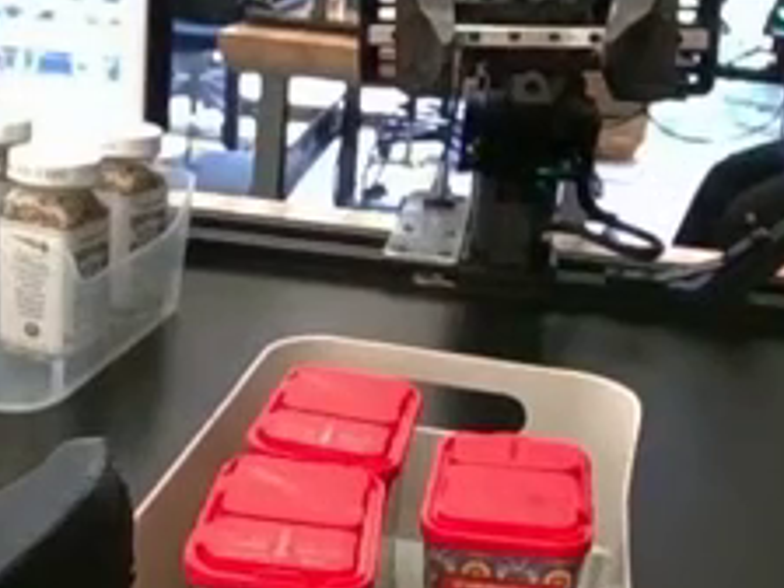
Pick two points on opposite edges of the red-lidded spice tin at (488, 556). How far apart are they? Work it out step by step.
True size ≈ 4.1 cm
Edge pixels: (426, 545), (577, 573)
Apparent size = √((577 − 426)² + (573 − 545)²) = 154 px
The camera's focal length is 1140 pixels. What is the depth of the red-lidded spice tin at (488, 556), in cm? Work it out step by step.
Depth = focal length × true size / apparent size = 1140 × 4.1 / 154 = 30.4 cm
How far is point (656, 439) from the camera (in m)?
0.476
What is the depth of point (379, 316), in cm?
57.7
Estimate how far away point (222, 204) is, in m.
0.724
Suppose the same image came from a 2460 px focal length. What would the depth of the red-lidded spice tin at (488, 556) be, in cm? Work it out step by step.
Depth = focal length × true size / apparent size = 2460 × 4.1 / 154 = 65.5 cm
